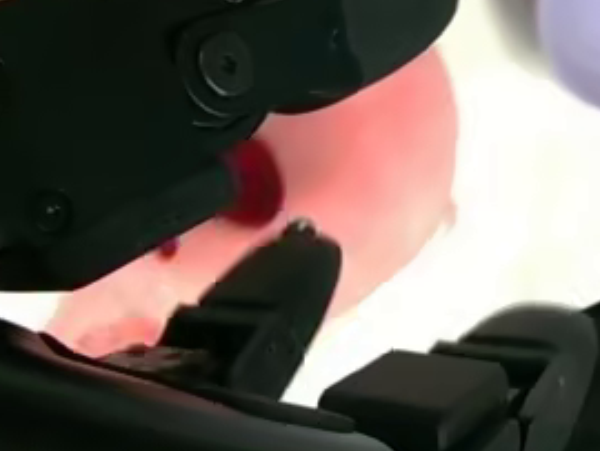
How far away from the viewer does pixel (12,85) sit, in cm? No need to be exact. 9 cm.
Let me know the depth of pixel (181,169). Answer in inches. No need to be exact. It's roughly 4 in from the lens.
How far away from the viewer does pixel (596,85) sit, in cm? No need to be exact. Roughly 35 cm.
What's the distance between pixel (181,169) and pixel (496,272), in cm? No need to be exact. Straight line: 41 cm.
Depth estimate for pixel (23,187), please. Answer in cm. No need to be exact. 9 cm.
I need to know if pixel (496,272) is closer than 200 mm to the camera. no
